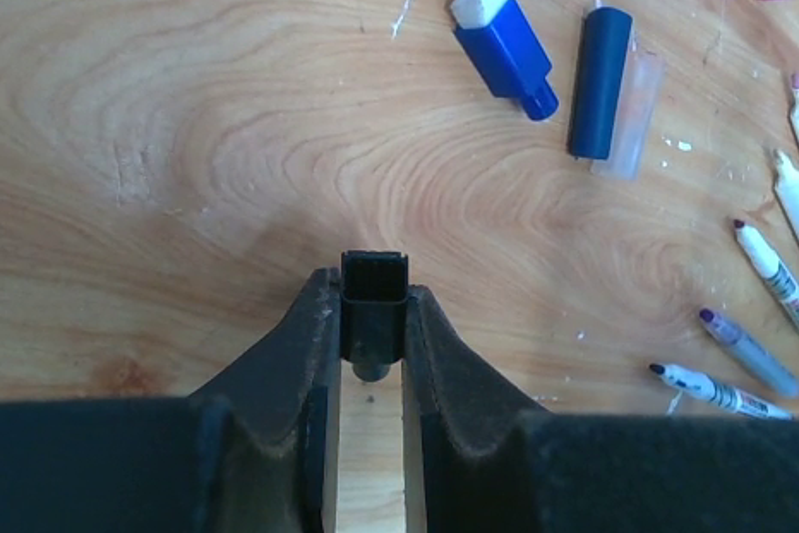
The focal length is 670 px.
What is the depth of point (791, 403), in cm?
33.5
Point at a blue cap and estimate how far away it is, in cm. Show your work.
Position in the image: (506, 52)
Edge pixels: (485, 82), (543, 48)
Apparent span = sqrt((543 - 485)^2 + (82 - 48)^2) = 67 px
Real span: about 1.6 cm
Depth = focal length * real span / apparent span = 670 * 1.6 / 67 = 16.0 cm
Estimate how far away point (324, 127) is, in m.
0.146
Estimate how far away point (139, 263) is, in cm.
12.6
